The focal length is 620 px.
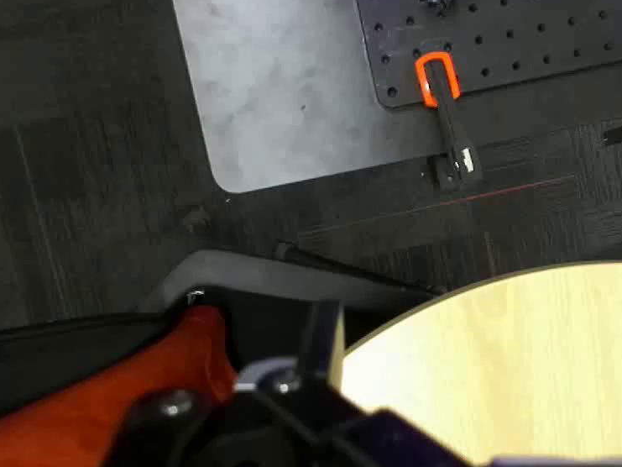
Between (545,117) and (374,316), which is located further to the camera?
(374,316)

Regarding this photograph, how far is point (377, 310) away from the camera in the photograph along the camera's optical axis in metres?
0.776

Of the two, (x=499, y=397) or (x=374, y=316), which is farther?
(x=374, y=316)

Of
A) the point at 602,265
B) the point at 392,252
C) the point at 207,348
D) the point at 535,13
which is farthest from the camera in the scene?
the point at 392,252

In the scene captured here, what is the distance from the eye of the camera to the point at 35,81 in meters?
1.364

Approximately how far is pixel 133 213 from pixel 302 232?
361mm

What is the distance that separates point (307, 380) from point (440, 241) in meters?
1.258

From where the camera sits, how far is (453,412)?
0.600m

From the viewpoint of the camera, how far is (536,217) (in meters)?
1.328

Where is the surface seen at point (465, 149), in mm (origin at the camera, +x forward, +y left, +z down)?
(502, -128, -69)

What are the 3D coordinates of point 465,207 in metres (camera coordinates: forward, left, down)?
(1.334, -0.342, -0.057)

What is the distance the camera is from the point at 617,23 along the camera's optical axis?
0.503 metres

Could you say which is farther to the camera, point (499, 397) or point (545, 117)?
point (499, 397)

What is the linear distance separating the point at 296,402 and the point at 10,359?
0.431m

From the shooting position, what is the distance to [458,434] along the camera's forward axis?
23.62 inches

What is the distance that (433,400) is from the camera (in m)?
0.601

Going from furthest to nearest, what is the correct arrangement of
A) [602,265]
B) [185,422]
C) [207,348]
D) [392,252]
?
[392,252], [207,348], [602,265], [185,422]

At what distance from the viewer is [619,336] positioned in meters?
0.584

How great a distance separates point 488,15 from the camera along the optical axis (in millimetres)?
505

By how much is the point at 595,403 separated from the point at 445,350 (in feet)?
0.536

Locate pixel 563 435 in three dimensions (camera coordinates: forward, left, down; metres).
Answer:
(0.591, -0.255, 0.205)

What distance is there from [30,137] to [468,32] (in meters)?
1.122

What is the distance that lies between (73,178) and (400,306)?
34.79 inches
